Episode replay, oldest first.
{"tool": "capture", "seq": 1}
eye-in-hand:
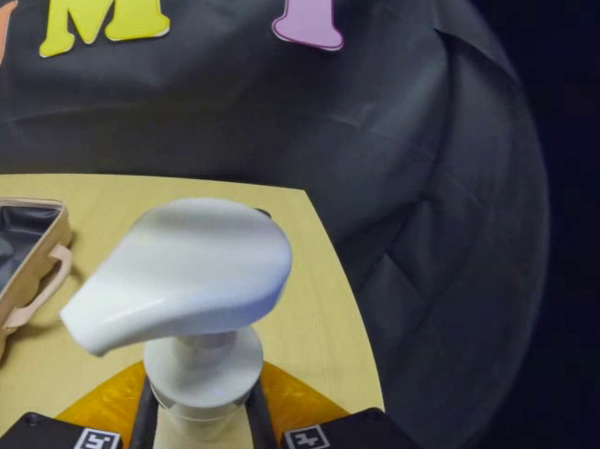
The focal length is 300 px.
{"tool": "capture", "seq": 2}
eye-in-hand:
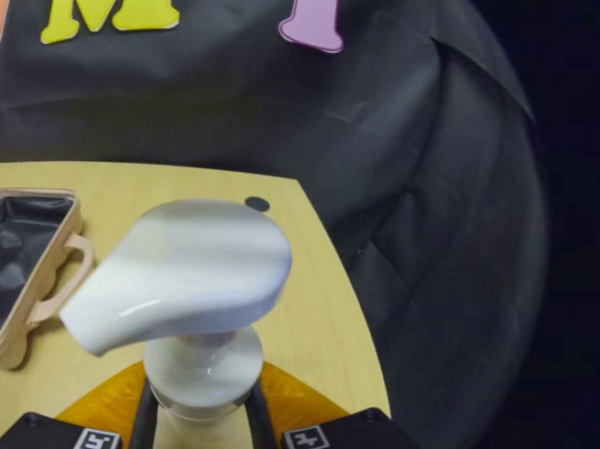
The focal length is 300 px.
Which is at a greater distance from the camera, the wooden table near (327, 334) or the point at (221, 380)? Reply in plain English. Of the wooden table near (327, 334) and the point at (221, 380), the more distant from the viewpoint is the wooden table near (327, 334).
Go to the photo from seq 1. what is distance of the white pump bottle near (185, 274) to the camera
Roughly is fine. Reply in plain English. Measured from the camera, the white pump bottle near (185, 274) is 6 centimeters away.
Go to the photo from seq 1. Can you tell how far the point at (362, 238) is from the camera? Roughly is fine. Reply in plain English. In camera coordinates, the point at (362, 238) has a depth of 98 centimeters.
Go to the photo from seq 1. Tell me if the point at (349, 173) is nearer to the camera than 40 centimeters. No
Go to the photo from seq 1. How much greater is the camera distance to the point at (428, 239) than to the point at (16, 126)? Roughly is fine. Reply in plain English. Taking the point at (16, 126) as the reference, the point at (428, 239) is farther away by 47 centimeters.
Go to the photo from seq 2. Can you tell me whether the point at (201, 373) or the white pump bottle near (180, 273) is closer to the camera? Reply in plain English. For the point at (201, 373) versus the white pump bottle near (180, 273), closer to the camera is the white pump bottle near (180, 273).
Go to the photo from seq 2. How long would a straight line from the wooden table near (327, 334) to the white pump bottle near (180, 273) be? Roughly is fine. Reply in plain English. The Euclidean distance from the wooden table near (327, 334) to the white pump bottle near (180, 273) measures 41 centimeters.
